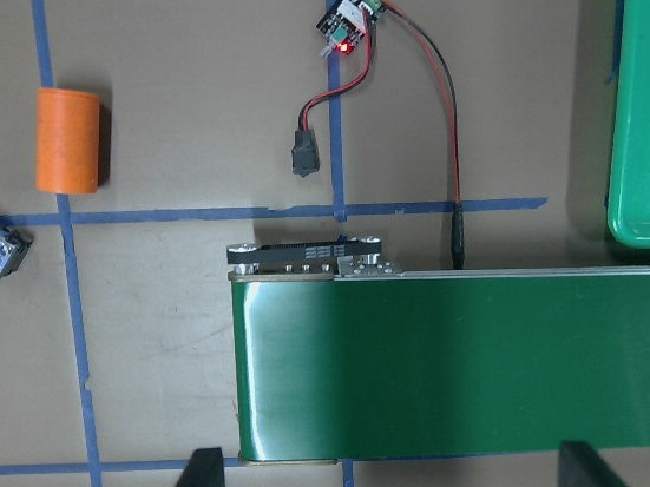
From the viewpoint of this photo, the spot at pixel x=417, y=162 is 18.8 inches away.
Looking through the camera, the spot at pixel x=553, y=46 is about 18.2 inches away.
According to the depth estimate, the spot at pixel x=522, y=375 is 16.9 inches from the camera.
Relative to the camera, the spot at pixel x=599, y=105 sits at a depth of 18.5 inches.
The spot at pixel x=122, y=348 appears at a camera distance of 19.8 inches.
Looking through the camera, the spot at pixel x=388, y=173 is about 18.9 inches away.
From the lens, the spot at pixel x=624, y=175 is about 17.9 inches away.
